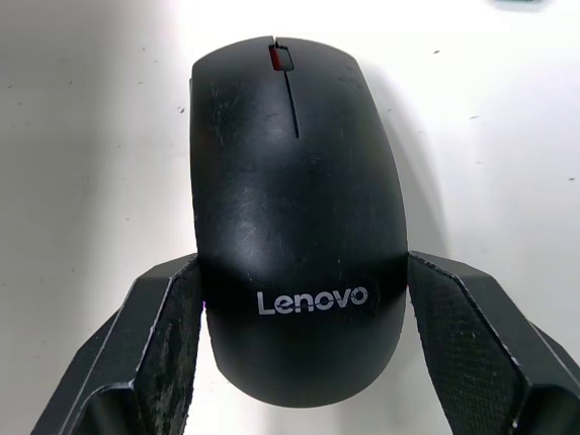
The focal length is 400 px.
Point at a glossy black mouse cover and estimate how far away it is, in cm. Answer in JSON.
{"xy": [301, 220], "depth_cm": 8.9}
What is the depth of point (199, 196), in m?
0.098
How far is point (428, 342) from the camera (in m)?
0.086
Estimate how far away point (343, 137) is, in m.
0.099
